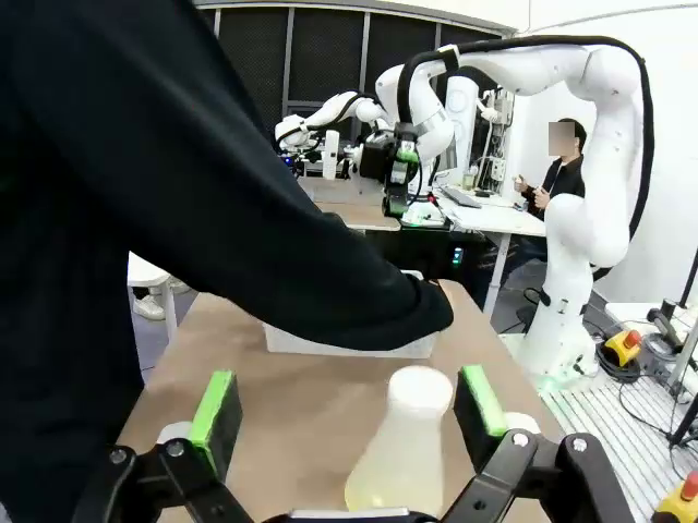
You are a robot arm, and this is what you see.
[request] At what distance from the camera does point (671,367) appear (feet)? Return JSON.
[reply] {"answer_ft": 2.5}
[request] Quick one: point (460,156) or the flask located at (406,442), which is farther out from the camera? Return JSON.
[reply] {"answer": "point (460,156)"}
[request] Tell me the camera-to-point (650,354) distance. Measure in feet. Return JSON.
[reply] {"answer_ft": 2.7}
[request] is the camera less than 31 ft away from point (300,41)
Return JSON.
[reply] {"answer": true}
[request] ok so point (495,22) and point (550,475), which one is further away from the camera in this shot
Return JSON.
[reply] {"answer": "point (495,22)"}
